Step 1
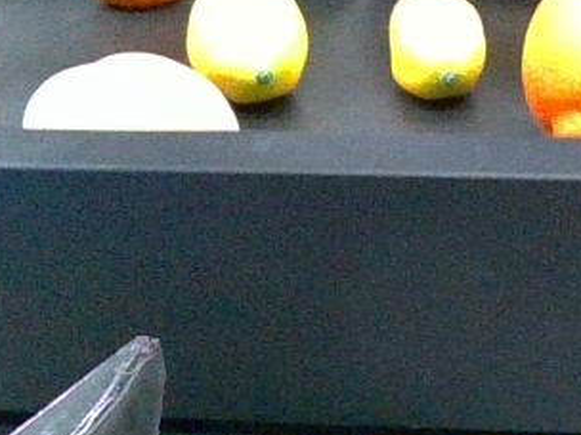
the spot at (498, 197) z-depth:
0.19 metres.
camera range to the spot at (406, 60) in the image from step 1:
0.39 metres.
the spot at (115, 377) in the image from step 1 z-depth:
0.09 metres.
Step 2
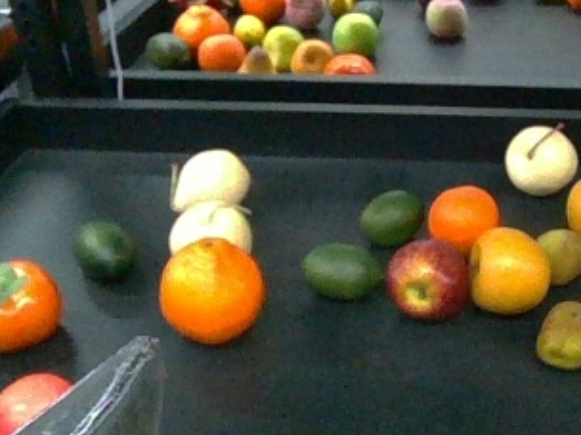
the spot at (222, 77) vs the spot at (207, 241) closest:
The spot at (207, 241).
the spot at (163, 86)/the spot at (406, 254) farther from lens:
The spot at (163, 86).
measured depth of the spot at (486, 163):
1.00 metres.
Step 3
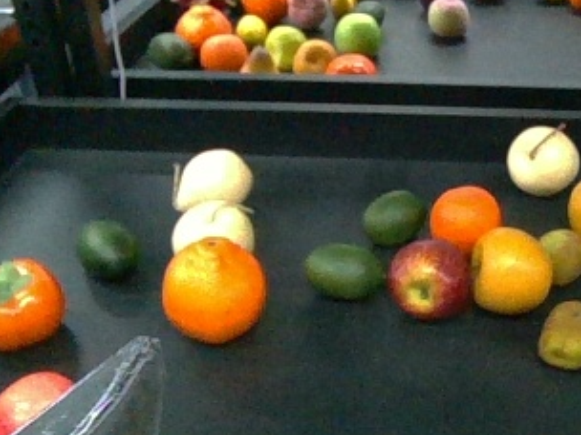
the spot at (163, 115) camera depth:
1.08 metres.
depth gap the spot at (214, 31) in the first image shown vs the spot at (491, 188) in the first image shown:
0.21 metres.
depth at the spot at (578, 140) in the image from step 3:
0.96 metres.
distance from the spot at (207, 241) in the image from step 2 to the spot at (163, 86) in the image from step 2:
0.50 metres.
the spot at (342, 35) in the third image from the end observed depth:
0.50 metres.
